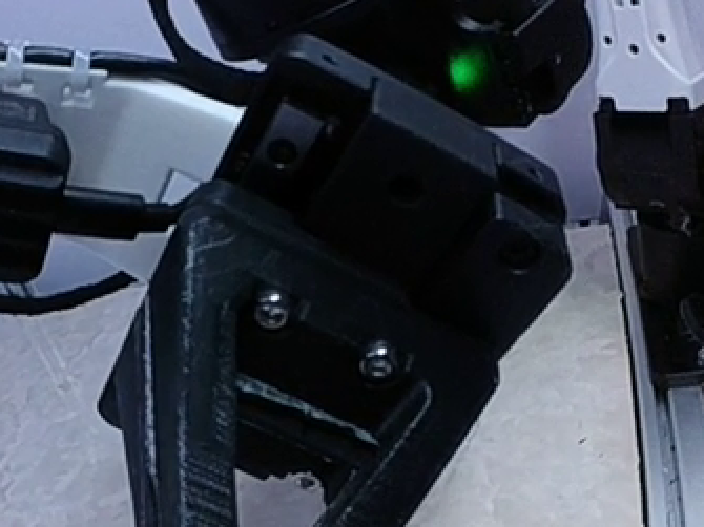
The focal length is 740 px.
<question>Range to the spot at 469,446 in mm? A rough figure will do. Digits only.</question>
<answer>431</answer>
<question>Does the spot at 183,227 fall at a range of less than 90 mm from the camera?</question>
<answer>no</answer>
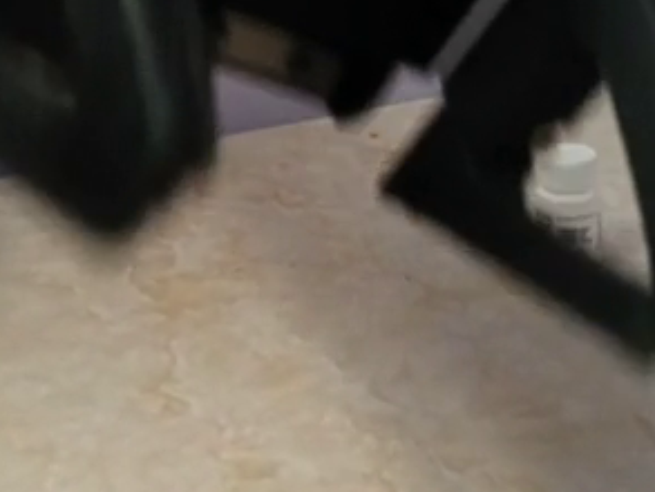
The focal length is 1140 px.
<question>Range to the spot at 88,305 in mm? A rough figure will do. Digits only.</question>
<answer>587</answer>
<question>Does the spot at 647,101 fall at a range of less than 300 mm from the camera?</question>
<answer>yes</answer>
